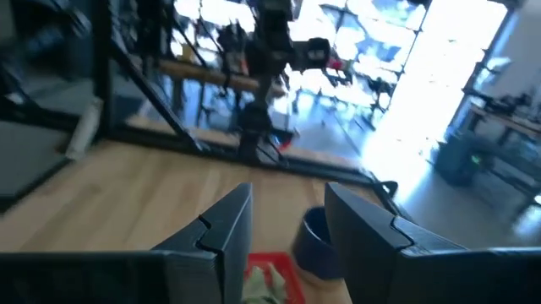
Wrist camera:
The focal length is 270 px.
### closest to cam between pixel (175, 54) and pixel (378, 116)?
pixel (175, 54)

### Distance of pixel (495, 57) relative to pixel (175, 54), in m?
4.13

### Say the depth of pixel (314, 177). [m]
0.75

### How far is pixel (42, 134) from pixel (498, 52), in m?
4.79

### Please tell me the depth of pixel (498, 52) as seen from the camera. [m]
3.60

### am i right that pixel (505, 77) is further from camera than pixel (42, 134)
Return a boolean.
true

### Looking at this photo, what's the depth of pixel (495, 57), in m?
3.63

### how far pixel (378, 116) from pixel (505, 77)
[m]
1.61

